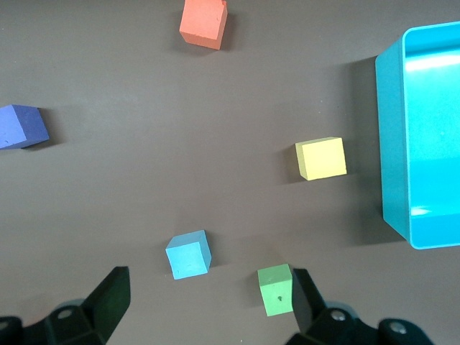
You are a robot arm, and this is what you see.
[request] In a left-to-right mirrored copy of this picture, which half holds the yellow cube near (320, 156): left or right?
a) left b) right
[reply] a
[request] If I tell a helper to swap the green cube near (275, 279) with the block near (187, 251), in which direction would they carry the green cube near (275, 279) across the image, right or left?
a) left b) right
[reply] a
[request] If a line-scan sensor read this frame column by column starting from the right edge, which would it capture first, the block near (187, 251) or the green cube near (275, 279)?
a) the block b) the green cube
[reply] b
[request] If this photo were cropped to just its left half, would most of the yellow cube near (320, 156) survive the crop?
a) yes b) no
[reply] b
